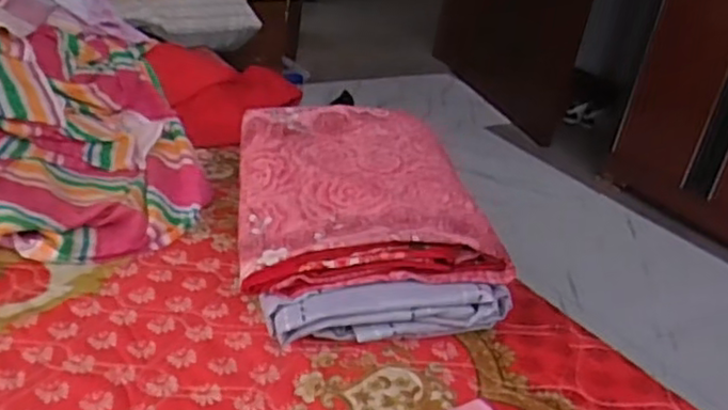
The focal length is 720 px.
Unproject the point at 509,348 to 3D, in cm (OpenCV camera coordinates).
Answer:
(17.3, 17.0, 85.0)

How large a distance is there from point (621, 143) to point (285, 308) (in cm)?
217.2

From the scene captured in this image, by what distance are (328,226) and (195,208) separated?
291 mm

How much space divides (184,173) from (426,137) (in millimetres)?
381

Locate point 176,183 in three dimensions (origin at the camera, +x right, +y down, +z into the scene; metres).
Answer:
(-0.285, -0.033, 1.090)

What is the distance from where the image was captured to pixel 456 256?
82.2 cm

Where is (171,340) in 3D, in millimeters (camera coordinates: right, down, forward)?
(-216, 152, 804)

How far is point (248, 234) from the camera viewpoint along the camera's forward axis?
0.864 metres

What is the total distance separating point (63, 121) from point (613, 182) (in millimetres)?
2174

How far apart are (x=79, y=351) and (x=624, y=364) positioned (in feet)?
2.019

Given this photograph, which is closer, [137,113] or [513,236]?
[137,113]

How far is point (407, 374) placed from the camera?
0.780 m

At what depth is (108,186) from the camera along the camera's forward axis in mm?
1099

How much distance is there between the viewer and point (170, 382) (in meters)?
0.739

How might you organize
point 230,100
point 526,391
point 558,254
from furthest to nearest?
point 558,254, point 230,100, point 526,391

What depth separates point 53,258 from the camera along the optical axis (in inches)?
35.63

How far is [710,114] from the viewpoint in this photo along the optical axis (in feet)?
7.749

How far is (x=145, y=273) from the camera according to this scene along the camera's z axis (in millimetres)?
917

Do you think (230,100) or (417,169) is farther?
(230,100)

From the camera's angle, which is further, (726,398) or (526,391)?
(726,398)

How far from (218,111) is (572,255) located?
1288mm

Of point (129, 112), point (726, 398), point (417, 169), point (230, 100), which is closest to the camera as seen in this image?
point (417, 169)

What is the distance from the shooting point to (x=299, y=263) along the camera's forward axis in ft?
2.593
